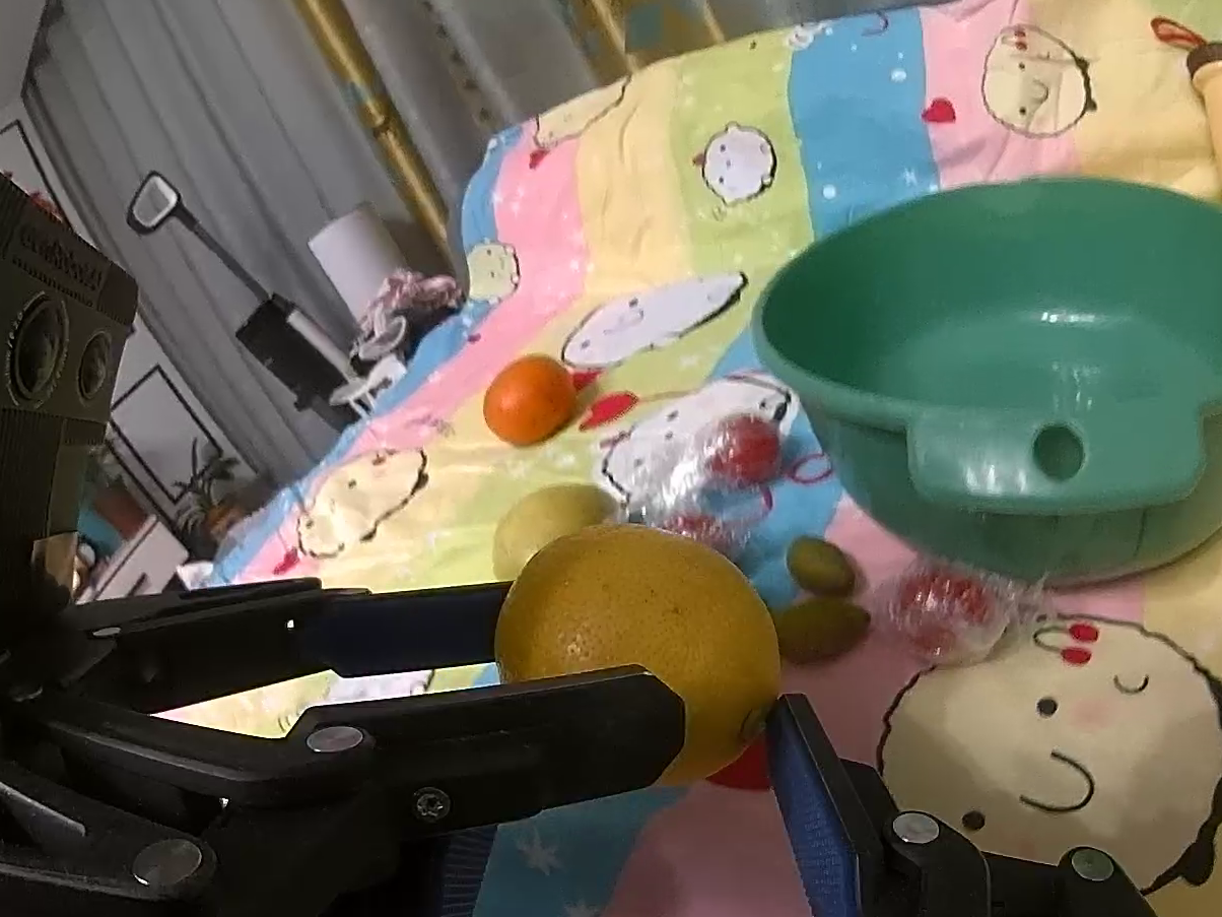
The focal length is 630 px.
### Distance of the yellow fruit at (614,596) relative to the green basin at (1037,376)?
24.0 centimeters

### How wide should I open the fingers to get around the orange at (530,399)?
6.4 centimeters

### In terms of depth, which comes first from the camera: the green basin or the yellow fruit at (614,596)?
The yellow fruit

